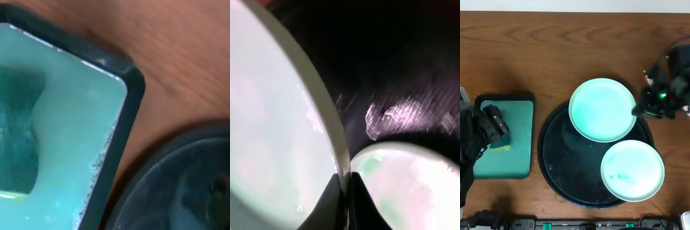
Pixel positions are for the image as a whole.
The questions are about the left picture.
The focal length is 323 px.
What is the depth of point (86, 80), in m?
0.371
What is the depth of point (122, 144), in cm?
35.5
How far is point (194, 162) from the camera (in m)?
0.380
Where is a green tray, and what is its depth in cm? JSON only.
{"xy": [132, 90], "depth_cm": 37.9}
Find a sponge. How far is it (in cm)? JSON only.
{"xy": [4, 130], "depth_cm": 31.3}
